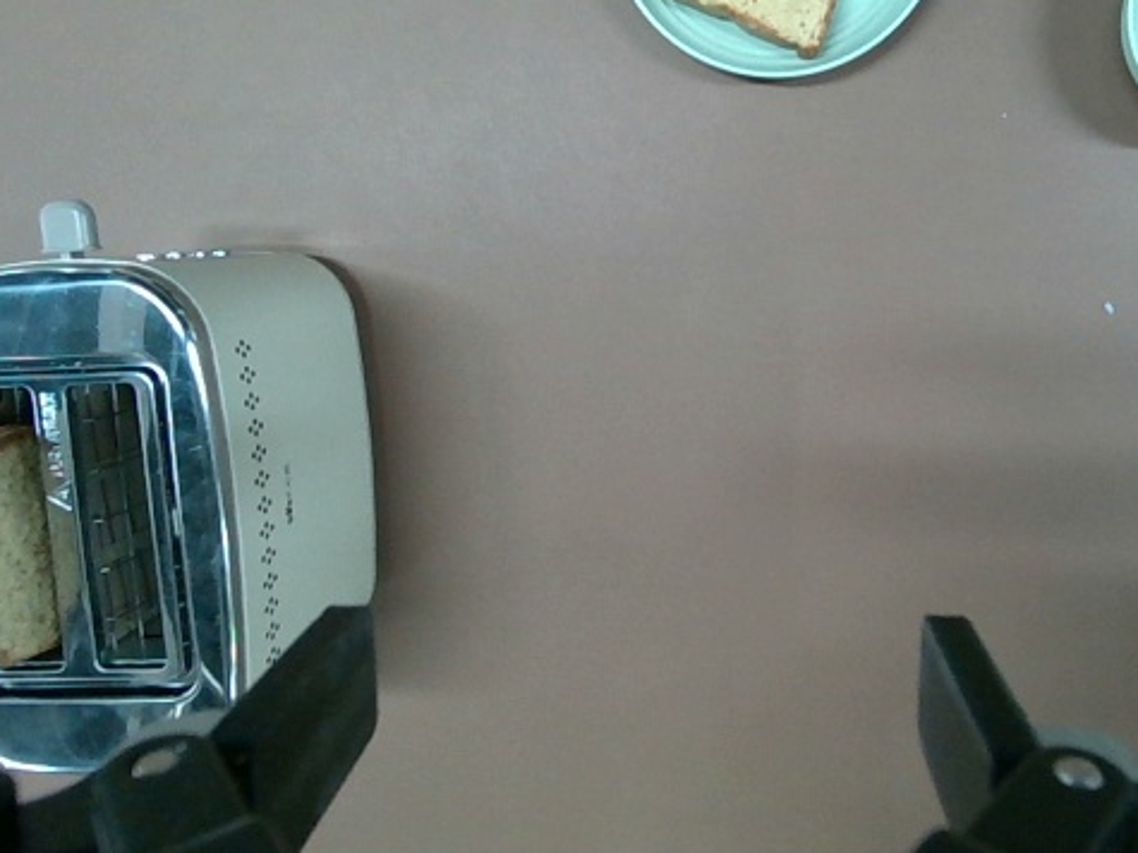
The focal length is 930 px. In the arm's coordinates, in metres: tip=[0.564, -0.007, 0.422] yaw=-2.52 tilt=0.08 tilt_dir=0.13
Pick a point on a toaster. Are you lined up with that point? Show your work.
Toaster: pixel (176, 497)
Spot straight below the gripper: (737, 377)
Gap right in the picture ≈ -0.260 m
Gap up in the picture ≈ -0.034 m
Picture right, in the arm's axes = (cos(yaw), sin(yaw)) = (cos(-2.52), sin(-2.52)) = (-0.813, -0.582)
Picture up, in the arm's axes = (-sin(yaw), cos(yaw)) = (0.582, -0.813)
Move = gap right × picture right + gap up × picture up = -0.260 × (-0.813, -0.582) + (-0.034) × (0.582, -0.813) = (0.192, 0.179) m
Goal = tip + move = (0.564, -0.007) + (0.192, 0.179) = (0.756, 0.172) m
Length of the move = √(0.192² + 0.179²) = 0.262 m
Lined up (within 0.02 m)? 0.262 ≥ 0.02, so no
